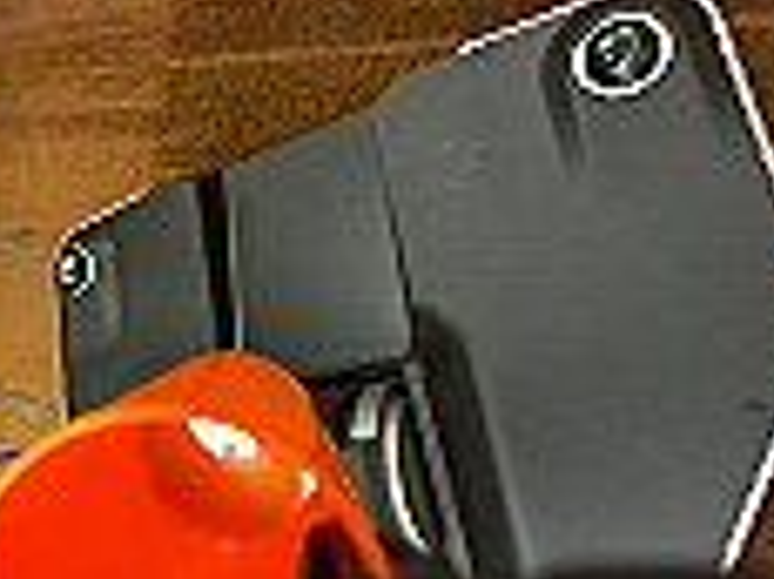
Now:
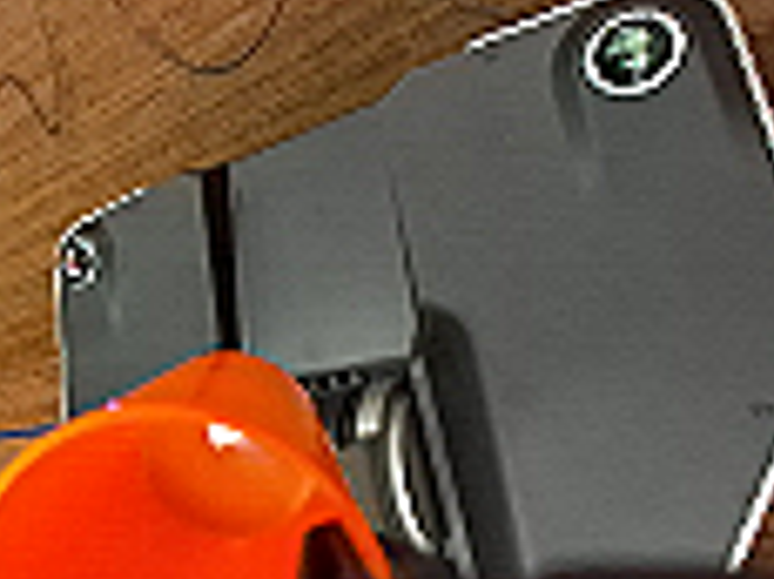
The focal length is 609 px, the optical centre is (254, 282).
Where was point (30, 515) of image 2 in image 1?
on the gripper
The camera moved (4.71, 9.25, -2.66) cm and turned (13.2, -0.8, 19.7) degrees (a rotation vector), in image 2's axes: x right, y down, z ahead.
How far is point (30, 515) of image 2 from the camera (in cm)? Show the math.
Same point in image 1: it moves with the camera, so can't triangulate
Depth: about 13.6 cm
